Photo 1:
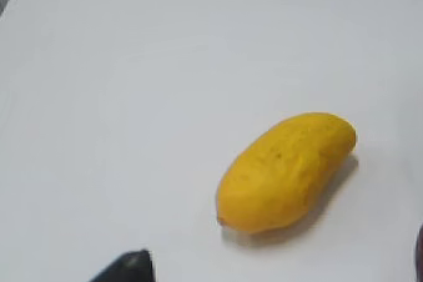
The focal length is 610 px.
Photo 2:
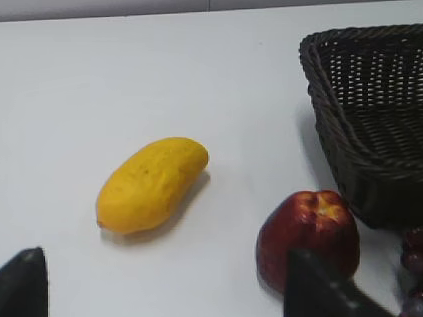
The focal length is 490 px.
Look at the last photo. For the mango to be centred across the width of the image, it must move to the right.
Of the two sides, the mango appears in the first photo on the right.
